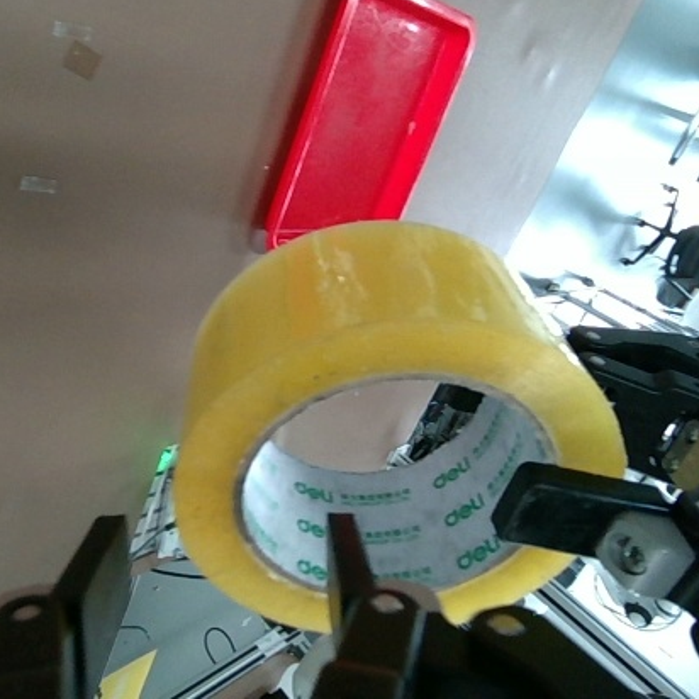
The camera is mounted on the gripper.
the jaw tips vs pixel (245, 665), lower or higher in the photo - Higher
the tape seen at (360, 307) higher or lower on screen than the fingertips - Higher
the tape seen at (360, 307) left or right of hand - Right
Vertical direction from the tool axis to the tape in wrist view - Up
